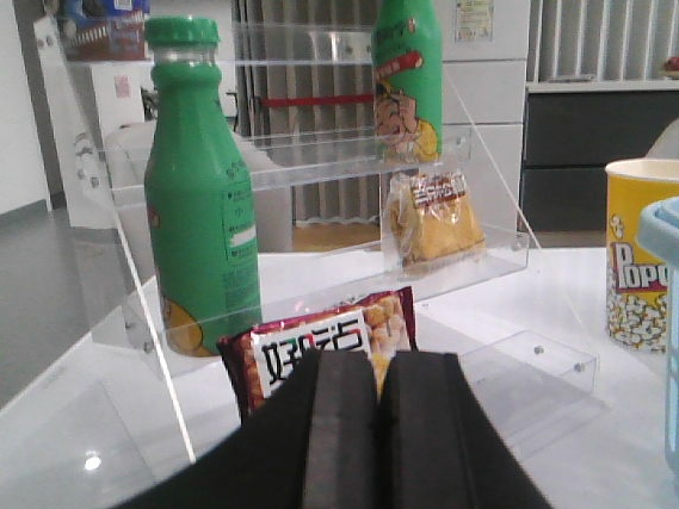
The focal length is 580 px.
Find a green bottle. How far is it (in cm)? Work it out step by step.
Position in the image: (198, 196)
Opposite edges: (145, 190), (249, 179)
Size in pixels = √((249 - 145)² + (190 - 179)²) = 105 px
Real size ≈ 6.3 cm
Distance = focal length · real size / size in pixels = 580 · 6.3 / 105 = 34.8 cm
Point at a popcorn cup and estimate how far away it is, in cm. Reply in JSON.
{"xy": [639, 181], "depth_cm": 54.4}
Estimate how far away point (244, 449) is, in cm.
8.0
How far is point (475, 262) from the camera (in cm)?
52.1
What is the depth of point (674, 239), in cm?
32.5
